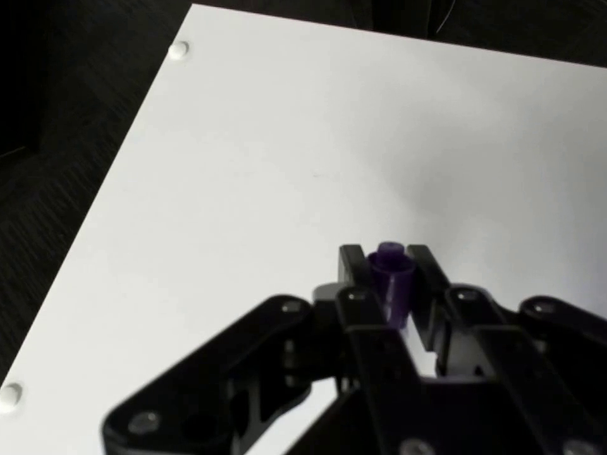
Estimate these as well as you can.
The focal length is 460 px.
Q1. Estimate how far from the lens pixel (497,165) is.
A1. Approximately 9.6 inches.

Q2. Roughly how much farther back than pixel (528,306) is pixel (174,270)?
A2. Approximately 5.1 inches.

Q3. How far does the camera sit from pixel (108,387)?
A3. Approximately 9.3 inches.

